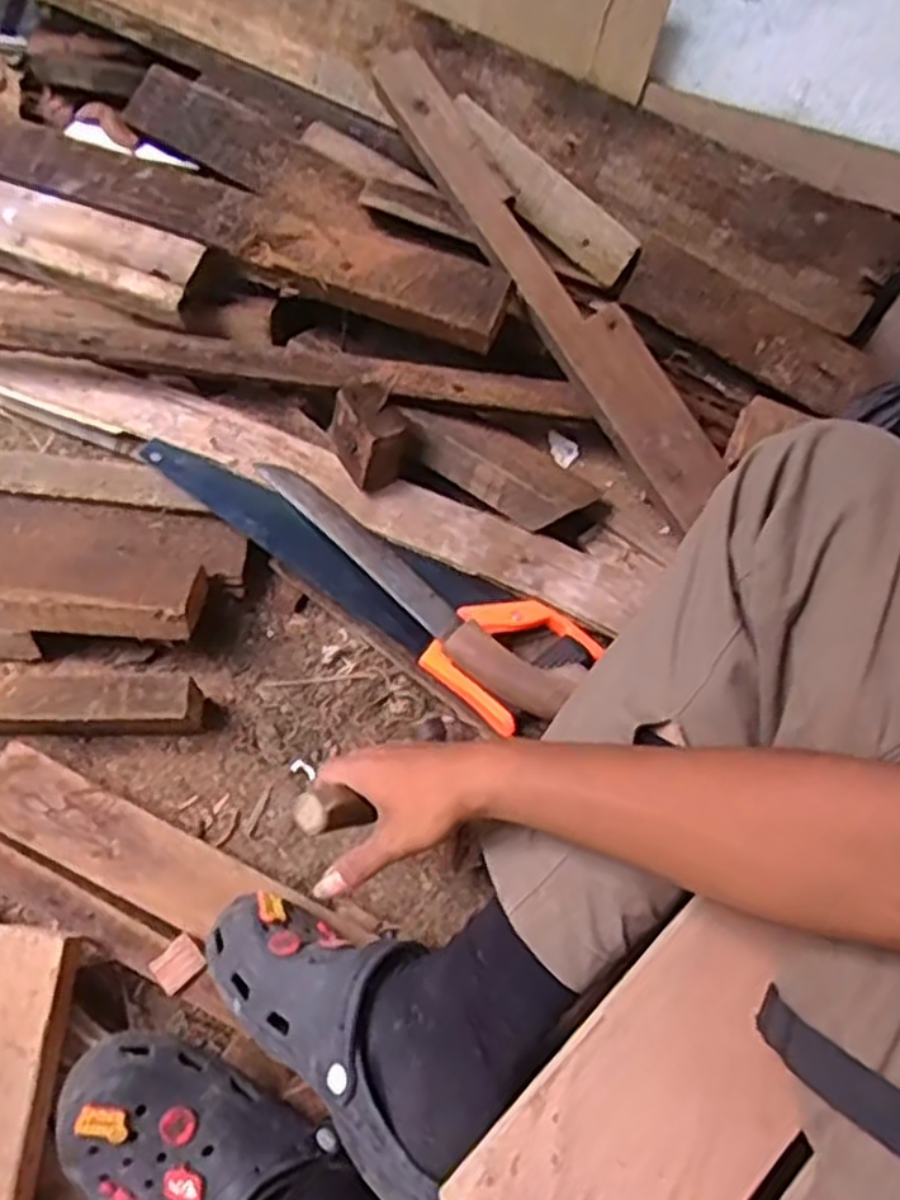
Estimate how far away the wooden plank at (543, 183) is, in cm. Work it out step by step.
Opposite edges: (455, 104), (630, 264)
Actual span: about 21.0 cm
Span in the image = sqrt((630 - 455)^2 + (264 - 104)^2) = 237 px
Focal length: about 900 px
Depth = focal length * actual span / span in the image = 900 * 21.0 / 237 = 79.7 cm
